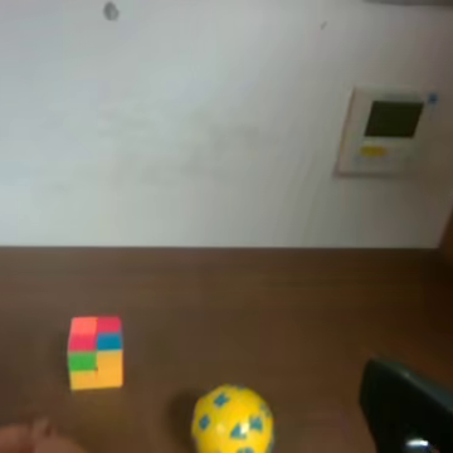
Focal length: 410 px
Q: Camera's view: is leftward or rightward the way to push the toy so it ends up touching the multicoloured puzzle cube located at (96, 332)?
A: leftward
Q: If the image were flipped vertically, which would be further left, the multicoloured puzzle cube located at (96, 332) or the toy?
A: the multicoloured puzzle cube
